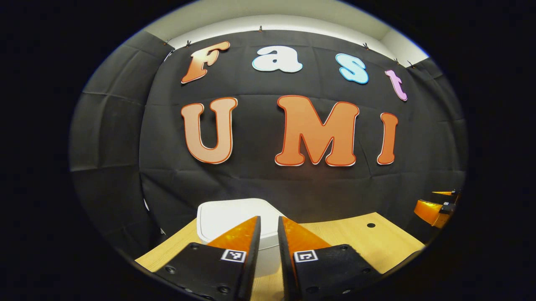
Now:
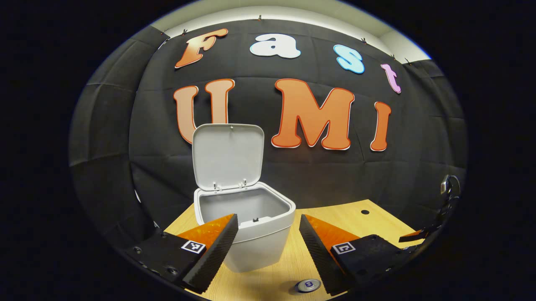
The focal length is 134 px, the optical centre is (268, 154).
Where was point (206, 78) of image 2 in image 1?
[211, 95]
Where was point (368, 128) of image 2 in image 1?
[374, 142]
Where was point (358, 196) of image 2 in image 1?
[365, 210]
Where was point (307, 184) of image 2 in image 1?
[312, 200]
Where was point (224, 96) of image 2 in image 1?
[228, 115]
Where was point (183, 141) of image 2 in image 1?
[191, 157]
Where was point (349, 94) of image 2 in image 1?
[353, 108]
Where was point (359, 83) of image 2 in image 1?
[363, 94]
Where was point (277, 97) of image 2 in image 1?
[280, 114]
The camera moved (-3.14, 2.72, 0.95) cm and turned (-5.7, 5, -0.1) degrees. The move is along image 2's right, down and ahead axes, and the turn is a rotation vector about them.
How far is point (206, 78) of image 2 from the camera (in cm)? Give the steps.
In image 1: (211, 95)
Lens distortion: too large to triangulate
Depth by eye ≈ 46.3 cm
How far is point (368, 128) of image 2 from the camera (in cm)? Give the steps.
In image 1: (374, 142)
Lens distortion: too large to triangulate
Depth by eye ≈ 53.7 cm
